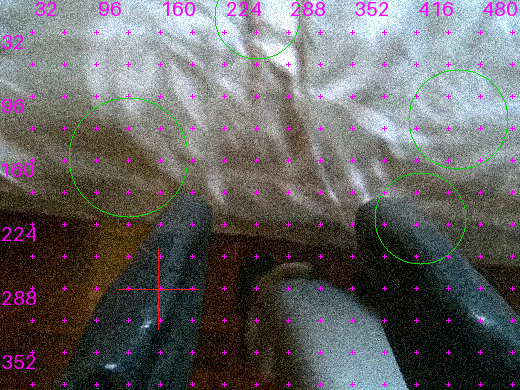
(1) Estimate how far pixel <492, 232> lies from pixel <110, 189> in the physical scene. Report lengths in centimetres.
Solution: 33.5 centimeters
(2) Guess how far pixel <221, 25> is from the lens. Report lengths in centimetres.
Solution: 23.7 centimeters
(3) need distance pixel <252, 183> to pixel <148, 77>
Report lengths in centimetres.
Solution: 10.7 centimeters
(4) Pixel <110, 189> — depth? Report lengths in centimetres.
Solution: 26.7 centimeters
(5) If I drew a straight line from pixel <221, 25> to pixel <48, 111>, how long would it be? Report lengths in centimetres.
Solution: 13.6 centimeters
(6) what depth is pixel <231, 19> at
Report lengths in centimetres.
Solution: 23.8 centimeters
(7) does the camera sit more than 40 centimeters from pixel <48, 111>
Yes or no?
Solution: no
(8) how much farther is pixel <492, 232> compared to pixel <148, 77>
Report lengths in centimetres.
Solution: 5.9 centimeters
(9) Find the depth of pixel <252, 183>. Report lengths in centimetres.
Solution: 25.7 centimeters
